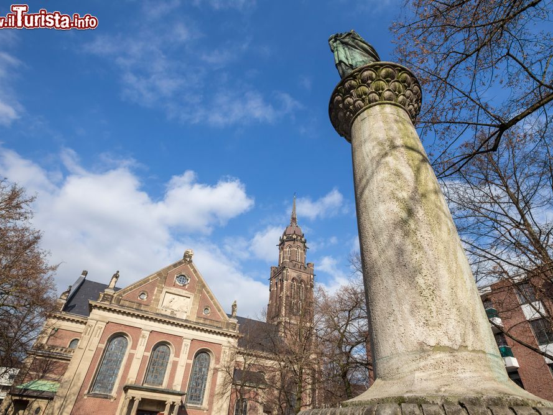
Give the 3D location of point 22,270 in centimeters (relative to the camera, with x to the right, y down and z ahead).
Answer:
(-1091, 272, 1342)

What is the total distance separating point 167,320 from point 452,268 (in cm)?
2856

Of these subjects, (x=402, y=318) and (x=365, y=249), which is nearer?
(x=402, y=318)

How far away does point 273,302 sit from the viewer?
58141mm

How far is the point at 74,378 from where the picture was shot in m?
22.4

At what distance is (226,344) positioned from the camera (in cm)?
2892

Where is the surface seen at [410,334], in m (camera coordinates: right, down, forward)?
(0.97, 0.92, 2.22)

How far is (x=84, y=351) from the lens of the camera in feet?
76.9

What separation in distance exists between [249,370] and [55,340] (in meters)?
18.7

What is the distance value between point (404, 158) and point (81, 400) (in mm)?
28274

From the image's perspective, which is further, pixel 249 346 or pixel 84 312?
pixel 84 312

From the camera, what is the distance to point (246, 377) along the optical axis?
25919 mm

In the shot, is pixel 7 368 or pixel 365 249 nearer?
pixel 365 249

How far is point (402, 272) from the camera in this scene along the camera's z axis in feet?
8.15

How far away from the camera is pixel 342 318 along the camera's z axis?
649 inches

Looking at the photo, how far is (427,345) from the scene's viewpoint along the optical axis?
2.12m

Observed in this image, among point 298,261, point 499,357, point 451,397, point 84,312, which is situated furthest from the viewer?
point 298,261

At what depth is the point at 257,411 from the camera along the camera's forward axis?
90.5 ft

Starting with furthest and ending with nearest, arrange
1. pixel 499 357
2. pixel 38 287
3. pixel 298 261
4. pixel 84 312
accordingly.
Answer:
pixel 298 261 > pixel 84 312 > pixel 38 287 > pixel 499 357

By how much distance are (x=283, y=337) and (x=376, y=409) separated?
67.8 feet

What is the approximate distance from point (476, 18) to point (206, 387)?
98.1ft

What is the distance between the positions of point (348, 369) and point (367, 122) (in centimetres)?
1459

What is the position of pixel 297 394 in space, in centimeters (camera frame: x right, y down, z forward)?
(115, 995, 1642)
